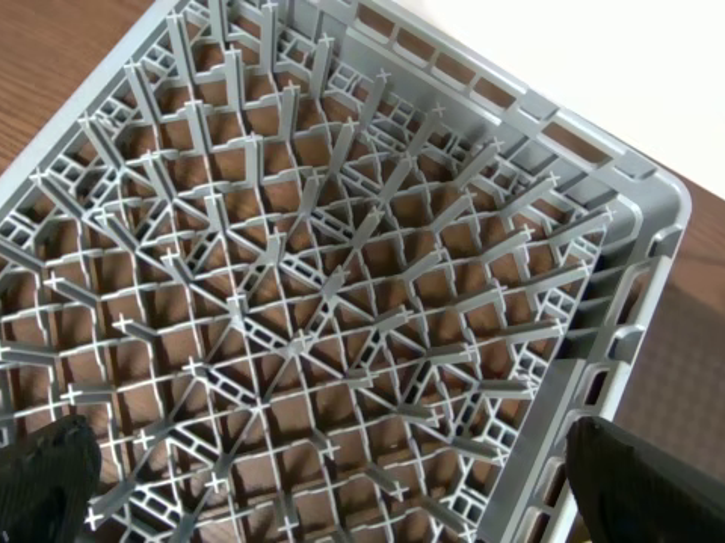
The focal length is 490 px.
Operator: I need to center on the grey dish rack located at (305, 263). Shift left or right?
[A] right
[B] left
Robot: B
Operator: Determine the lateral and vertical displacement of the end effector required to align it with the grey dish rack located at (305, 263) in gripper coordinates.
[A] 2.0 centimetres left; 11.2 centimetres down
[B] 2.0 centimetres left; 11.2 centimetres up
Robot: A
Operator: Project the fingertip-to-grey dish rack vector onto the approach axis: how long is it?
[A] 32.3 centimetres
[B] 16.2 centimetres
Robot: A
